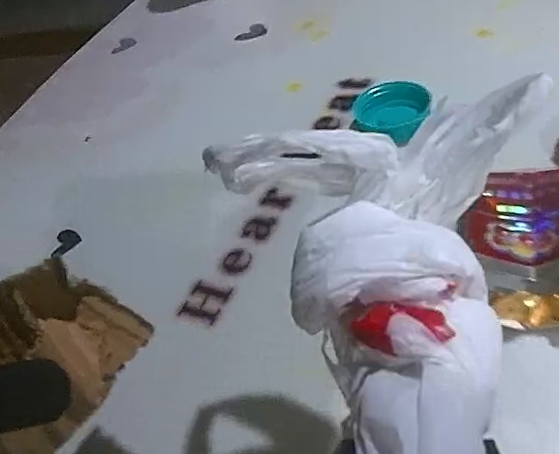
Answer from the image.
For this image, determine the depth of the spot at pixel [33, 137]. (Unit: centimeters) About 55.4cm
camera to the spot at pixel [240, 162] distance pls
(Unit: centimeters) About 16.1cm
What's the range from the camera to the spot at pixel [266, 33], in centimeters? About 55.3cm
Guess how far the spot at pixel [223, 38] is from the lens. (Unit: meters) About 0.570m
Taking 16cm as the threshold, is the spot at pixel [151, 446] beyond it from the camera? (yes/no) Yes
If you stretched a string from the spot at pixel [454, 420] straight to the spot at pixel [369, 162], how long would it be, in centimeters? About 6.5cm
